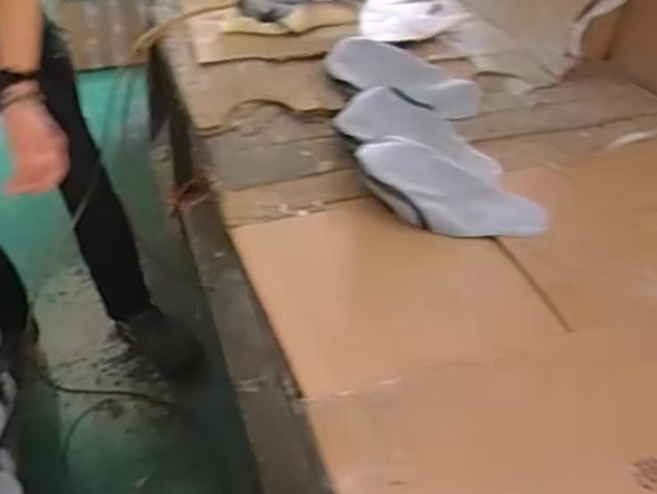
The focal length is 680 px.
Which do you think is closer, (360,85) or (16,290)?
(360,85)

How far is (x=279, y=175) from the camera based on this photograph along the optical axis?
1.129 m

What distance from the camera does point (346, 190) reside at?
1105mm

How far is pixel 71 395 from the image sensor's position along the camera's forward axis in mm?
1645

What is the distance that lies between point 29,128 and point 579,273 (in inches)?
33.40

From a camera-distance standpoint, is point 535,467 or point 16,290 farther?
point 16,290

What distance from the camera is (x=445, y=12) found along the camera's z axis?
158.3cm

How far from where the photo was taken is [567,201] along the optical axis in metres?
1.110

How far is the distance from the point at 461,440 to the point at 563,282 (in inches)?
12.71

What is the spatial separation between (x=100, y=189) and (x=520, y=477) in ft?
3.852

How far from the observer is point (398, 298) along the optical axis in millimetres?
935

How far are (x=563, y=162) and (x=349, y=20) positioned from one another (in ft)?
2.111

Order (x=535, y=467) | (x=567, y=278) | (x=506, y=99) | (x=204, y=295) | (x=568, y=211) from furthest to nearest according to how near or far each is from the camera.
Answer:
(x=204, y=295) > (x=506, y=99) > (x=568, y=211) > (x=567, y=278) > (x=535, y=467)

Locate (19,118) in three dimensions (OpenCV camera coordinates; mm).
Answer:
(-476, -198, 1047)

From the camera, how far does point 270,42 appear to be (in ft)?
4.897

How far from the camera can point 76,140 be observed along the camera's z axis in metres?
1.489

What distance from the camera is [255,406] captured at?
1.433 metres

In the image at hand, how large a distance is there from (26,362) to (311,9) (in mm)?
1066

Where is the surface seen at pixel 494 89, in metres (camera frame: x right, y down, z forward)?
(0.339, -0.320, 1.381)

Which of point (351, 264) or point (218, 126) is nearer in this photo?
point (351, 264)

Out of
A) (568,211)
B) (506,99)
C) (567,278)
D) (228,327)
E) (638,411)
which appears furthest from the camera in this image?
(228,327)

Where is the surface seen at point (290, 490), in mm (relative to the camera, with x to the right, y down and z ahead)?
(-71, 456, 1276)

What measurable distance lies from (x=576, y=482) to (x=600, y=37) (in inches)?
45.77
